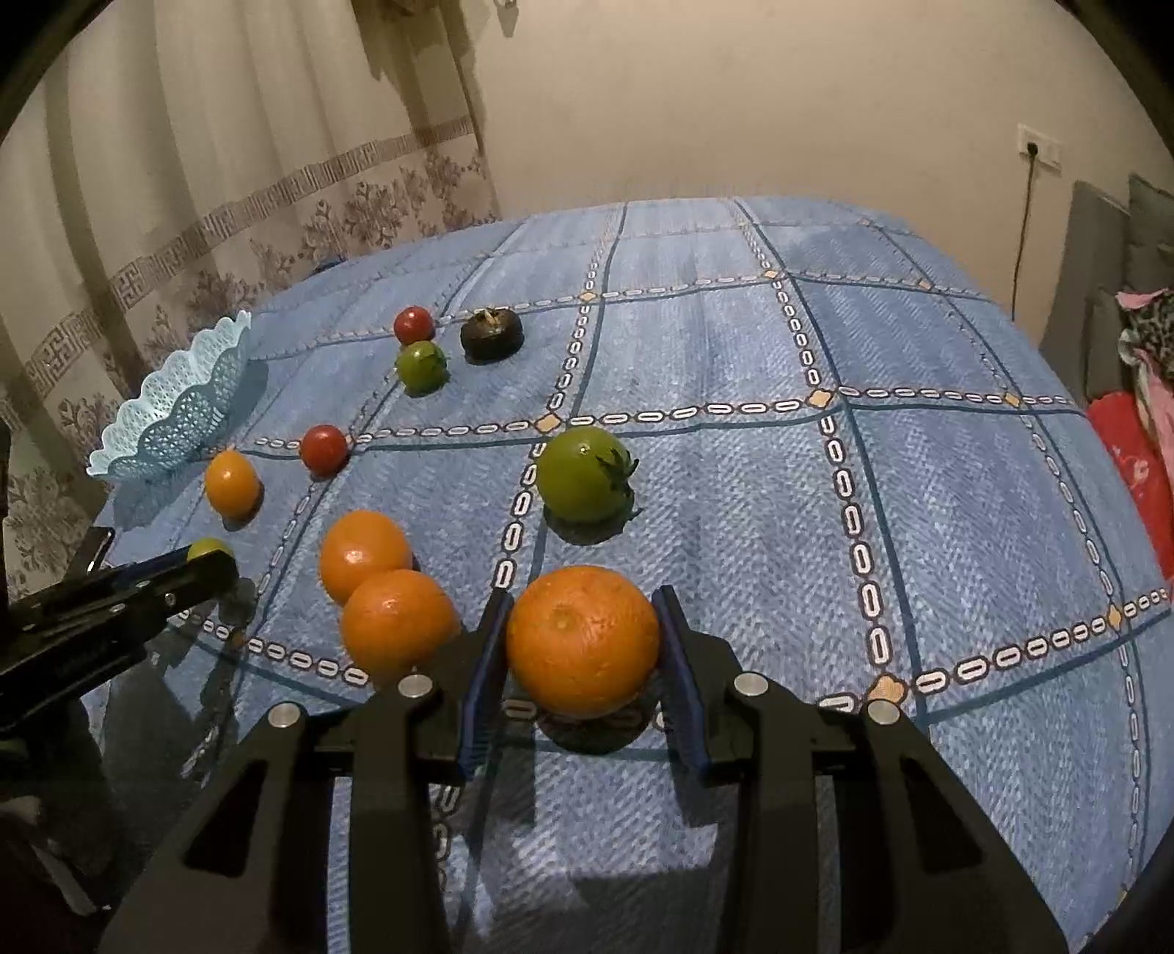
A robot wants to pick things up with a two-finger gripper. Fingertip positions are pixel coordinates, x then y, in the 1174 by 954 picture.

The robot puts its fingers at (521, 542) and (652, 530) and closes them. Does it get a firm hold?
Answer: No

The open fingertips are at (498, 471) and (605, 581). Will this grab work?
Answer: No

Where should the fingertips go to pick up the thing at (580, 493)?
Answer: [[507, 536], [669, 451]]

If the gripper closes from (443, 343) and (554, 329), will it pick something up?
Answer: Yes

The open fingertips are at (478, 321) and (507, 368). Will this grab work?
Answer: Yes

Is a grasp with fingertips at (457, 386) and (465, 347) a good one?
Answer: No

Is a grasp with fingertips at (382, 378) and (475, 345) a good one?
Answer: No

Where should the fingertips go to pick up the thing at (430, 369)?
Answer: [[393, 392], [454, 356]]

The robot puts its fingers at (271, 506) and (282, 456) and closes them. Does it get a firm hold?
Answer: No

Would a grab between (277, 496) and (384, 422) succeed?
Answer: Yes

